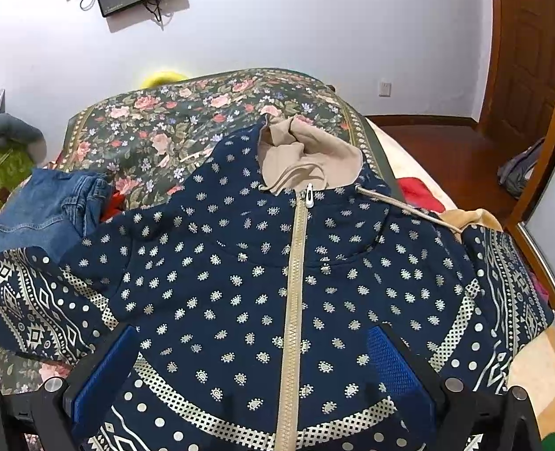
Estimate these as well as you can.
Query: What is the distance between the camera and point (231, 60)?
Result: 47.1 in from the camera.
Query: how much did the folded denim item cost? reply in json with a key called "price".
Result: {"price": "can't tell from the photo"}
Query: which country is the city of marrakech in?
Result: marrakech is in morocco.
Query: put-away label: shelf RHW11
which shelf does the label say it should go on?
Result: RHW11
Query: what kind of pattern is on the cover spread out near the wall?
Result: pink flowers with green leaves
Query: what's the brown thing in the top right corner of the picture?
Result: a wooden door
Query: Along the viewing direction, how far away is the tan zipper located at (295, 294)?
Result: 9.8 in, roughly.
